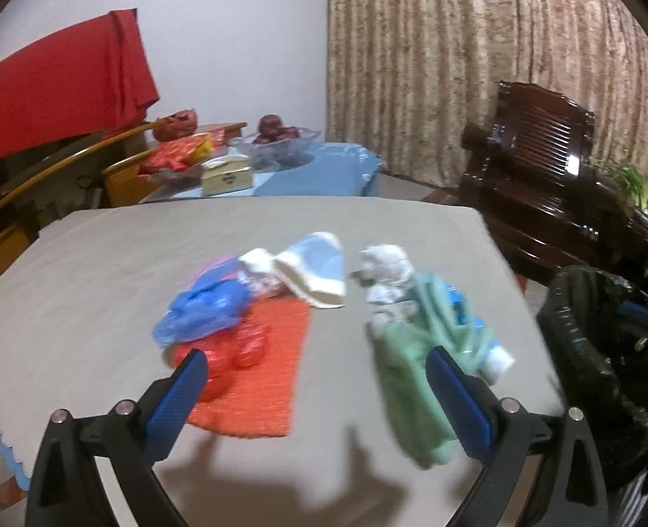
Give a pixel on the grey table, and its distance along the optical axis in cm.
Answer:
(96, 280), 33.6 cm

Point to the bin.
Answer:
(603, 346)

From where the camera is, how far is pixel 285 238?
411 mm

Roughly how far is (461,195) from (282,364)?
1279 mm

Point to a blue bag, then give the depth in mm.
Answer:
(202, 310), 198 mm

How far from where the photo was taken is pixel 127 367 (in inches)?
8.48

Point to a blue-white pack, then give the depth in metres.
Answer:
(317, 271), 0.299 metres

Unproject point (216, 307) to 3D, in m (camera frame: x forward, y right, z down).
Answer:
(0.209, -0.088, 0.036)

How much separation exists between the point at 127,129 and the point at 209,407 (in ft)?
4.217

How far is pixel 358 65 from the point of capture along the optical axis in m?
1.899

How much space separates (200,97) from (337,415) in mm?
1911

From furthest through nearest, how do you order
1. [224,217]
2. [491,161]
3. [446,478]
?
[491,161], [224,217], [446,478]

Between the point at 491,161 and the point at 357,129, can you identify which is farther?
the point at 357,129

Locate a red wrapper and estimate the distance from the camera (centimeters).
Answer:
(232, 359), 18.9 centimeters

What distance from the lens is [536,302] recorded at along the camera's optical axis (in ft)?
3.076

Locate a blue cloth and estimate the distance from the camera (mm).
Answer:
[317,169], 717 mm

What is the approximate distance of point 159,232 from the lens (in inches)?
17.98

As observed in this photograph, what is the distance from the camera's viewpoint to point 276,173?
0.697 metres

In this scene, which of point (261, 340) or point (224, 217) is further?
point (224, 217)

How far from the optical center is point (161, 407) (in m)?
0.065

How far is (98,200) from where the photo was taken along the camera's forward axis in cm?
104.0

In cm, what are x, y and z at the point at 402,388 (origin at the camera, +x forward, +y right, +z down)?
(20.9, 6.8, 10.6)

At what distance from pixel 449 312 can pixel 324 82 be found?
2.618 metres
